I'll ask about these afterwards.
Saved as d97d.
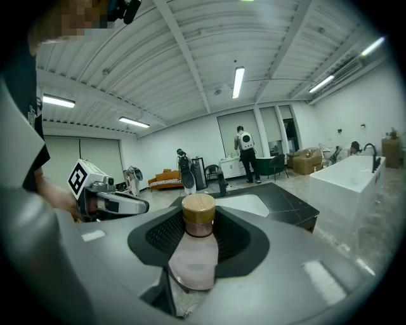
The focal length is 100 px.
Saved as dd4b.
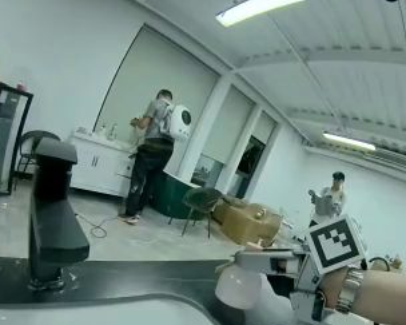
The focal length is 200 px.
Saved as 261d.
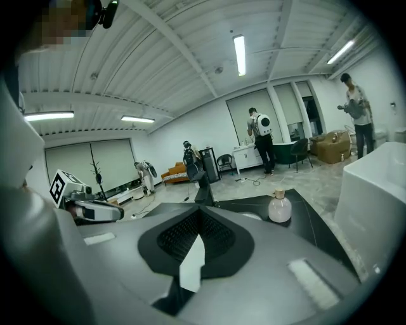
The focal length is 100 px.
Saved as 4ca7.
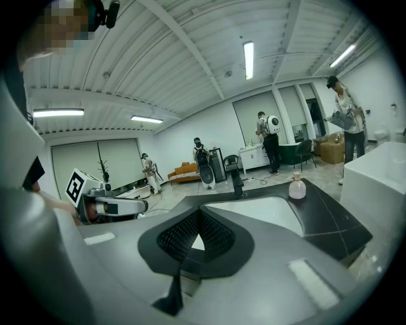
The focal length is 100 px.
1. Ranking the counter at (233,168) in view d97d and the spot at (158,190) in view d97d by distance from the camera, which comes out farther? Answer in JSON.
{"value": "spot at (158,190) in view d97d"}
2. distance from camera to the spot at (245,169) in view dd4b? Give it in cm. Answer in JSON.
{"value_cm": 463}
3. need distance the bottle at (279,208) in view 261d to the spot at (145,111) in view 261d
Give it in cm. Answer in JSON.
{"value_cm": 337}
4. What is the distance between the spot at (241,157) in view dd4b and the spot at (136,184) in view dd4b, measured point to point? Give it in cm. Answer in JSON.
{"value_cm": 241}
